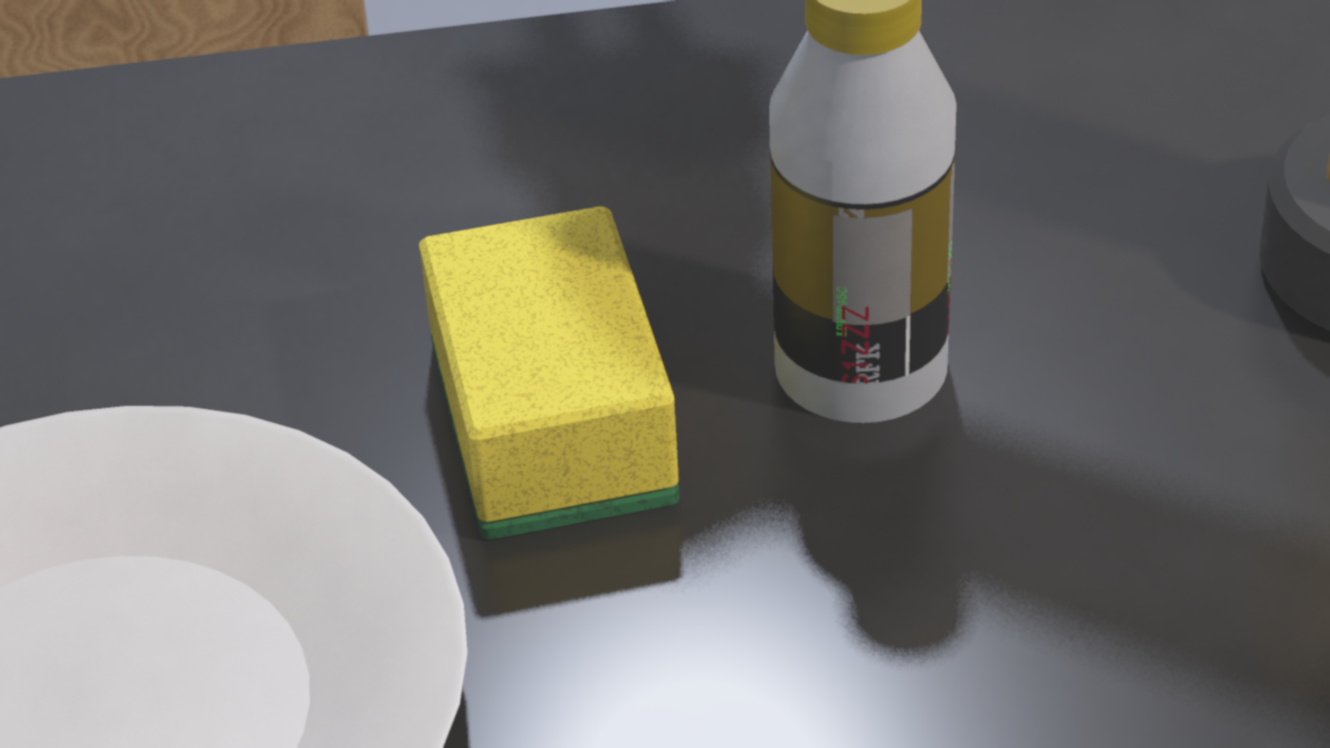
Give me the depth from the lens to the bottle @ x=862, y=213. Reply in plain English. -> The distance from the camera to the bottle @ x=862, y=213 is 75.7 centimeters.
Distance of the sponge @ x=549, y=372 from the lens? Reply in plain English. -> From where the picture was taken, the sponge @ x=549, y=372 is about 77.0 centimeters away.
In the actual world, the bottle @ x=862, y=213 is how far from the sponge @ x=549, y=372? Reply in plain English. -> The distance separating the bottle @ x=862, y=213 and the sponge @ x=549, y=372 is roughly 9.4 centimeters.
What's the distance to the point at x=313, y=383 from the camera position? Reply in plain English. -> The point at x=313, y=383 sits 83.1 centimeters from the camera.
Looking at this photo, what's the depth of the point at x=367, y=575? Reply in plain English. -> The point at x=367, y=575 lies at roughly 75.5 centimeters from the camera.
